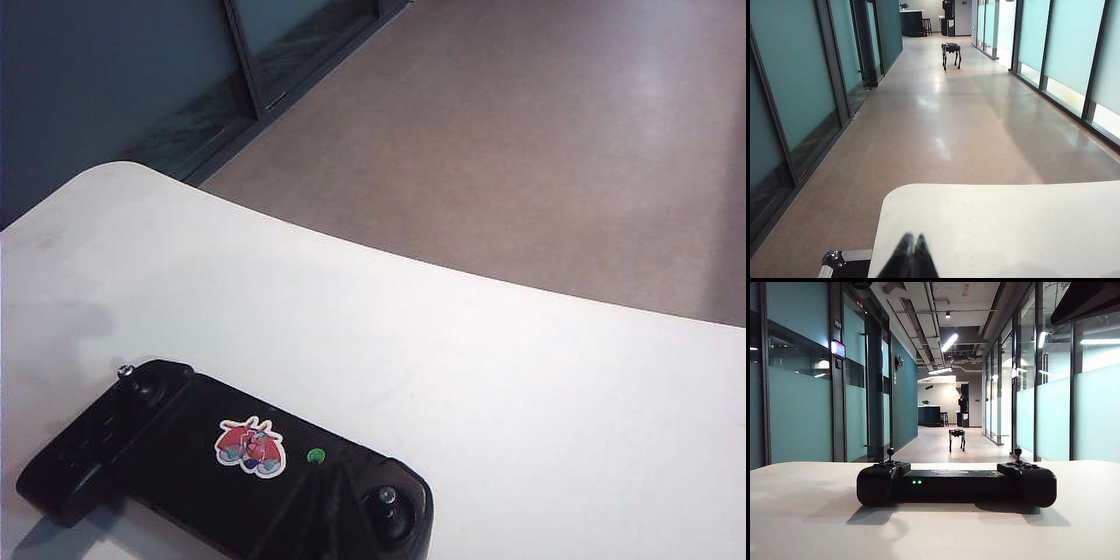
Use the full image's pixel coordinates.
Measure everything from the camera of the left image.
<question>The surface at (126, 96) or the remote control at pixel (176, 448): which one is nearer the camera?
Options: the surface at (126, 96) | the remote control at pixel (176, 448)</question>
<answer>the remote control at pixel (176, 448)</answer>
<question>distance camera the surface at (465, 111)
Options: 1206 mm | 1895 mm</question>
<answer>1895 mm</answer>
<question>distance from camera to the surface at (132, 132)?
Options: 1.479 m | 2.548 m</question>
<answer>1.479 m</answer>
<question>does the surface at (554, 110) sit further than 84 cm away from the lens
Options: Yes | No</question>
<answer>Yes</answer>
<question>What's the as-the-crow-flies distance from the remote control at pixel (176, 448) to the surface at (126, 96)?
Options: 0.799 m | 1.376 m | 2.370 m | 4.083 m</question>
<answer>1.376 m</answer>
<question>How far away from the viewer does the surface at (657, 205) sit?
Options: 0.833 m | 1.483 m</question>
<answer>1.483 m</answer>
